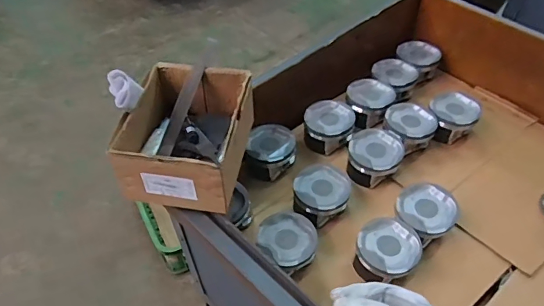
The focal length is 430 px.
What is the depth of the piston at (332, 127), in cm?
81.4
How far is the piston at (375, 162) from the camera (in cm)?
76.3
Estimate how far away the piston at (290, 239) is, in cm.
66.4
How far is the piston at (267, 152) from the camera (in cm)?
78.1
